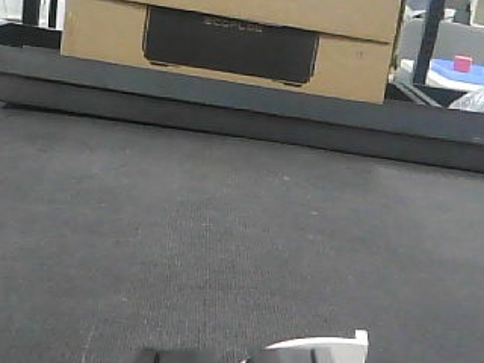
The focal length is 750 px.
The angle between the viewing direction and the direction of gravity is 73°.
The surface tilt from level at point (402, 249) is 0°.
